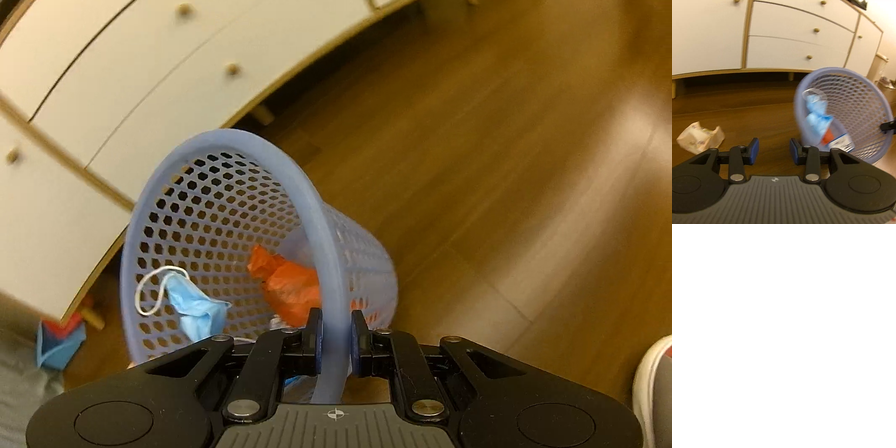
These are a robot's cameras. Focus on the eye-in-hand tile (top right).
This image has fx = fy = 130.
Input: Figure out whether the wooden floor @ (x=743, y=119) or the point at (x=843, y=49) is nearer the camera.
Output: wooden floor @ (x=743, y=119)
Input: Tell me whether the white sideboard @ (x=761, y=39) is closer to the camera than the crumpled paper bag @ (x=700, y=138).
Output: nope
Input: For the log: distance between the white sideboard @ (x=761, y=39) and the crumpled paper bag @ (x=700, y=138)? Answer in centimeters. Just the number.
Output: 40.7
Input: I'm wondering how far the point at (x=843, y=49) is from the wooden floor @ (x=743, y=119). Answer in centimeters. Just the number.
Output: 65.0
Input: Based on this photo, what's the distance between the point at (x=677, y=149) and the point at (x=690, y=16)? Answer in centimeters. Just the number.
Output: 44.9
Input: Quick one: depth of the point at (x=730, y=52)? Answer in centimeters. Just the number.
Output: 42.4
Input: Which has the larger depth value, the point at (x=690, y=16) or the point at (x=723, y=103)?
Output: point at (x=723, y=103)
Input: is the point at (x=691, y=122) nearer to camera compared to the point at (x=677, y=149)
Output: nope
